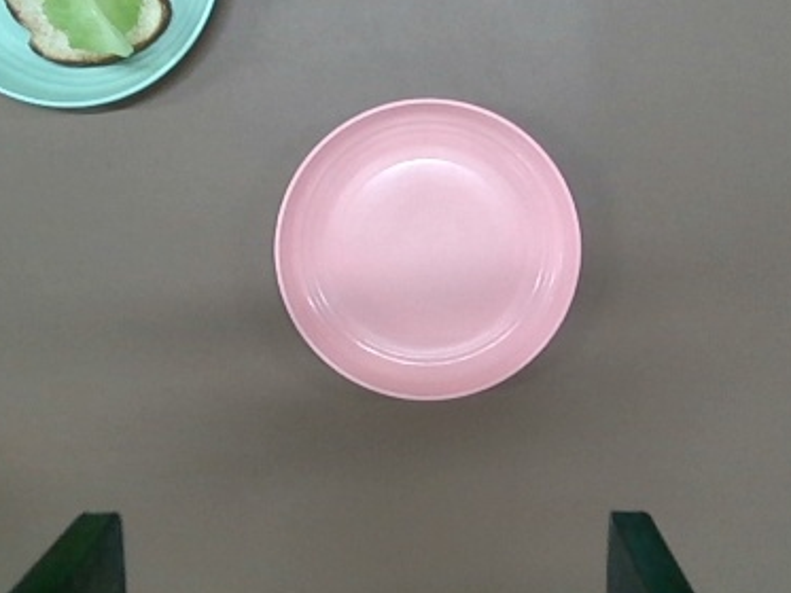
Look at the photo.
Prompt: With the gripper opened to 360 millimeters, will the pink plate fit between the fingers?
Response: yep

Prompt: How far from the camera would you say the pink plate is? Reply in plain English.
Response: Maybe 553 millimeters.

